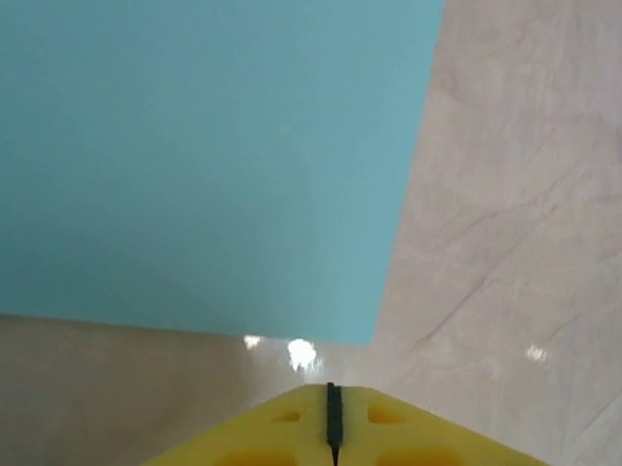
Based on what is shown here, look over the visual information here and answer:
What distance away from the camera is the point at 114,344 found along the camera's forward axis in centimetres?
8.9

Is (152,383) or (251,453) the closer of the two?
(251,453)

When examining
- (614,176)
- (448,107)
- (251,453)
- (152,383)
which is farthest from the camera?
(614,176)

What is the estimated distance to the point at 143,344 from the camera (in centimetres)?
9.1

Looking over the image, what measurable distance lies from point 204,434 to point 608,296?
0.145 metres

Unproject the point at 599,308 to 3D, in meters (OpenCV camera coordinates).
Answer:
(0.089, 0.023, 0.171)

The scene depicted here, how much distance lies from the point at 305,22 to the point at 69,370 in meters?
0.069

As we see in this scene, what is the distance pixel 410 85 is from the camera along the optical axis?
0.383 feet

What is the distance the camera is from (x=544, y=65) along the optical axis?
0.468 feet

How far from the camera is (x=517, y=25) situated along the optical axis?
135 millimetres

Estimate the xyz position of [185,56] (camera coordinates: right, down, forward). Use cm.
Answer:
(-2.0, -2.8, 8.9)

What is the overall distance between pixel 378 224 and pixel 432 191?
17mm

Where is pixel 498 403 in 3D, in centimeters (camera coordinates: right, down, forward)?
(4.9, 4.4, 14.7)

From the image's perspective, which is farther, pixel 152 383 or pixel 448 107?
pixel 448 107

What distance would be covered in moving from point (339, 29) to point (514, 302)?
0.084 metres

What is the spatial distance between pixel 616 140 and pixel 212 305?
0.136 meters

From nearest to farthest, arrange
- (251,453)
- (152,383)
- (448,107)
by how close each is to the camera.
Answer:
1. (251,453)
2. (152,383)
3. (448,107)

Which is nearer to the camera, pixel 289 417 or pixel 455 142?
pixel 289 417

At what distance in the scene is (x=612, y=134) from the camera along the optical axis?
16.5 centimetres

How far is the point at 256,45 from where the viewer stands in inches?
3.78

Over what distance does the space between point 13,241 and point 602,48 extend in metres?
0.157

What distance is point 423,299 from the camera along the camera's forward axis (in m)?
0.126

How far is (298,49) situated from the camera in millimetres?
101
